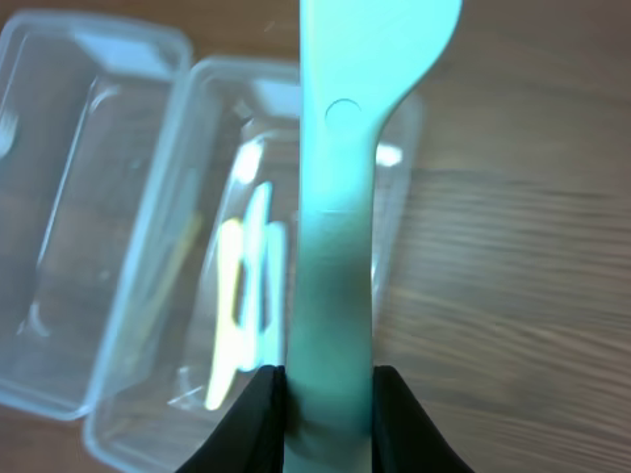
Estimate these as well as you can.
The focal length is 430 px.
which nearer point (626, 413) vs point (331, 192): point (331, 192)
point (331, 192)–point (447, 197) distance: 32.3 centimeters
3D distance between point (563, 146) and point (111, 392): 43.0 centimeters
